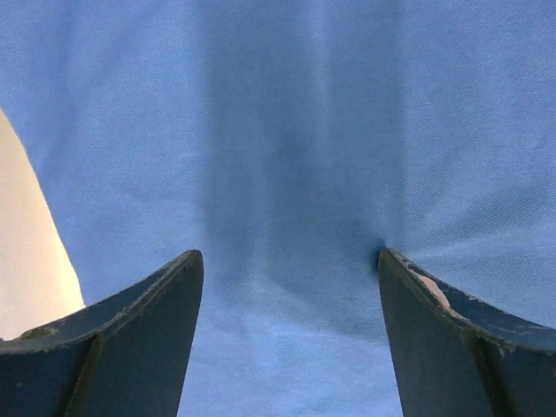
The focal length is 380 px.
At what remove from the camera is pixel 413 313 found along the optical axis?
4.02 inches

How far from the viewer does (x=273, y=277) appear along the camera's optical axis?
16.5 centimetres

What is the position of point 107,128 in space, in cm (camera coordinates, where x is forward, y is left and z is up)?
(16.3, 7.1, 3.3)

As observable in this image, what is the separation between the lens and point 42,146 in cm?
17.8

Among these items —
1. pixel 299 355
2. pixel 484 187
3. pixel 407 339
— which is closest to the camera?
pixel 407 339

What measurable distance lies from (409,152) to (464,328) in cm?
7.2

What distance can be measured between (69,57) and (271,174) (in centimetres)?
9.4

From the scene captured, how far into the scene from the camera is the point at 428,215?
13.6cm

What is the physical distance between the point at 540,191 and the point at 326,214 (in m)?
0.073

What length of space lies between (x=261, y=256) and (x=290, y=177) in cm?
3.8

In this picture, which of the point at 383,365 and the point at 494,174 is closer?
the point at 494,174

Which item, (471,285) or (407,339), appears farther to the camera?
(471,285)

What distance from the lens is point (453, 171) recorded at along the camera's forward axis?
129mm

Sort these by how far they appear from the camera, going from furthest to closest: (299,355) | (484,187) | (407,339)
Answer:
(299,355) → (484,187) → (407,339)

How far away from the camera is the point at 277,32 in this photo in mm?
129

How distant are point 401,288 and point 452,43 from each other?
7.7cm

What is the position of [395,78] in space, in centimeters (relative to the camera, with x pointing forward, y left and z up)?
(12.4, -3.9, 4.3)

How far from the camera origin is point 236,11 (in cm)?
13.1

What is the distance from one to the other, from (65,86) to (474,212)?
168 mm

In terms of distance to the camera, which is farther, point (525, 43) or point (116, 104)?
point (116, 104)

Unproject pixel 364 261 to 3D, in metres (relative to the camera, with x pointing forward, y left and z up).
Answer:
(0.150, -0.034, -0.021)

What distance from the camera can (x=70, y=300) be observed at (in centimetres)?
21.3

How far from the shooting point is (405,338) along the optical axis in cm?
11.0
